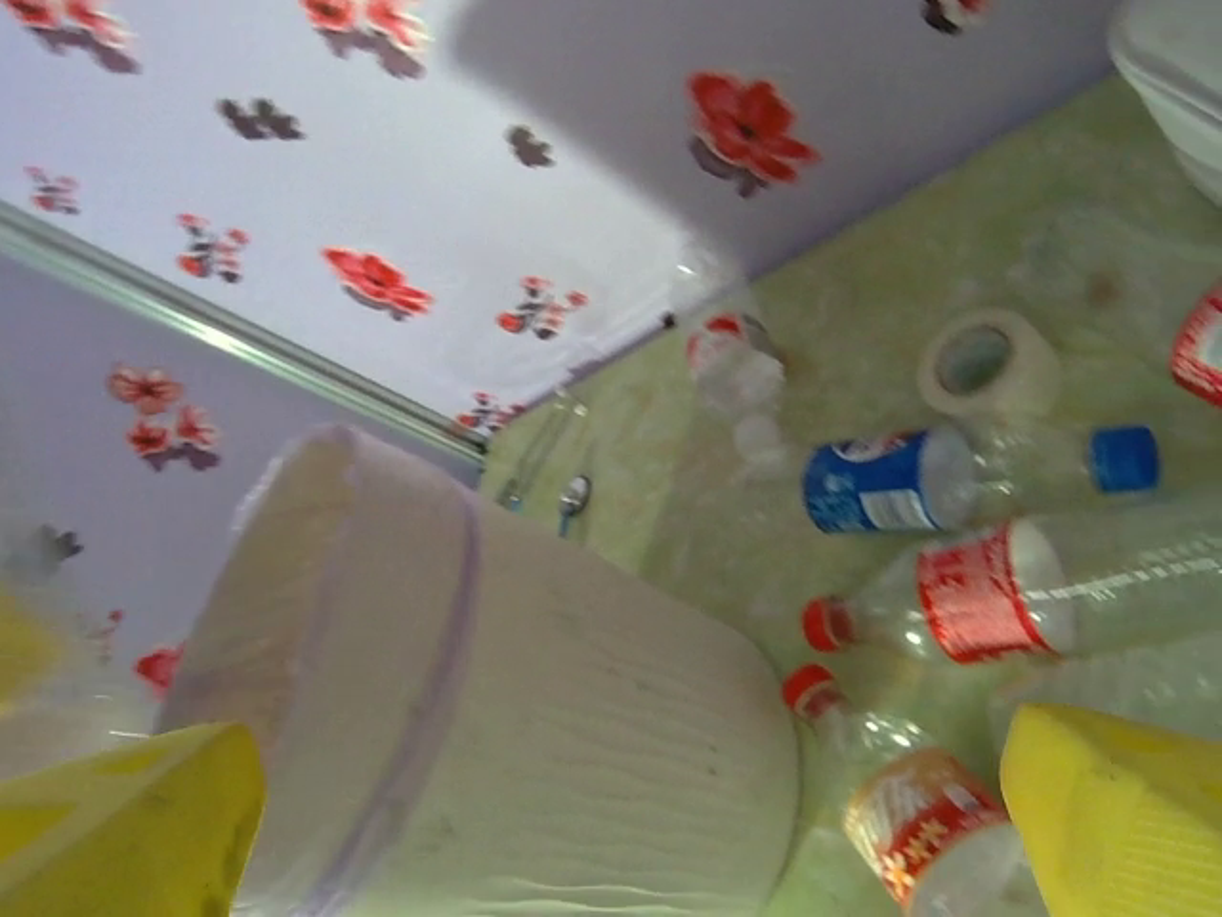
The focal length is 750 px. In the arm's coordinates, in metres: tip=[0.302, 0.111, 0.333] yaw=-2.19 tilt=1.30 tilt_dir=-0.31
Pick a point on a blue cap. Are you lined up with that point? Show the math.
Blue cap: pixel (1121, 449)
Going straight down, the gripper lands: right of the image
Gap right in the image ≈ 0.034 m (as if seen from straight overhead; perspective puts the point's pixel left of the landing spot)
Gap up in the image ≈ 0.184 m
Image right, in the arm's axes = (cos(yaw), sin(yaw)) = (cos(-2.19), sin(-2.19)) = (-0.580, -0.814)
Image up, in the arm's axes = (-sin(yaw), cos(yaw)) = (0.814, -0.580)
Move = gap right × image right + gap up × image up = 0.034 × (-0.580, -0.814) + 0.184 × (0.814, -0.580) = (0.130, -0.134) m
Goal = tip + move = (0.302, 0.111) + (0.130, -0.134) = (0.432, -0.023) m
Distance to move = √(0.130² + (-0.134)²) = 0.187 m
Lined up (within 0.02 m)? 0.187 ≥ 0.02, so no
